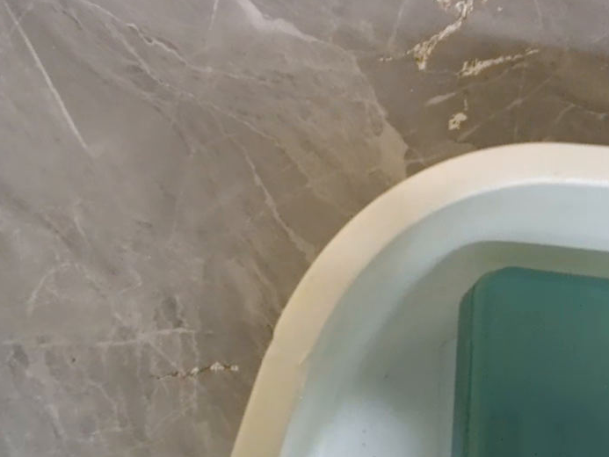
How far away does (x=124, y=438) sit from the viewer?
187mm

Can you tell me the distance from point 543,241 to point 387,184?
71mm

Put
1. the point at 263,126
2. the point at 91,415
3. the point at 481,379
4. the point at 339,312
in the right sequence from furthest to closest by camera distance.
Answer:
1. the point at 263,126
2. the point at 91,415
3. the point at 481,379
4. the point at 339,312

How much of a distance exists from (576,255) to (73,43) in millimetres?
182

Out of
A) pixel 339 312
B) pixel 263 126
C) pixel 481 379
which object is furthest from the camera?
pixel 263 126

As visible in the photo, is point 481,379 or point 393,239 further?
point 481,379

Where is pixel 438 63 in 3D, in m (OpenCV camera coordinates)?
(0.049, -0.056, 0.215)

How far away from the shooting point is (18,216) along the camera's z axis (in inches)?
7.99

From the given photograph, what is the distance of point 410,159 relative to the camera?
0.207 metres

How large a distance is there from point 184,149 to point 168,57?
0.112ft

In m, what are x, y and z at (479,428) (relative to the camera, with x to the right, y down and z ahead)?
(0.041, 0.044, 0.138)

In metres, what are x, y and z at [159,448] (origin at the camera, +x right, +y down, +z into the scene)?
(-0.046, 0.065, 0.187)

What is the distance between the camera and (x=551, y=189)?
124mm

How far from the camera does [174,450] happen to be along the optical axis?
186 mm

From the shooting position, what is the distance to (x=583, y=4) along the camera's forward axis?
22.1 cm

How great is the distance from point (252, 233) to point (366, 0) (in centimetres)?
9.3

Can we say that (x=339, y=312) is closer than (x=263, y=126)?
Yes

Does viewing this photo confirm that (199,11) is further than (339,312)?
Yes

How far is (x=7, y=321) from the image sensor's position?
0.640 feet

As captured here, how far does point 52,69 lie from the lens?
21.5cm

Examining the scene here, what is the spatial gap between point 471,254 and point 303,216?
0.070m

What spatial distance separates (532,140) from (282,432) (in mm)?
146

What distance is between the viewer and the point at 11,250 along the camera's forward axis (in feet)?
0.658
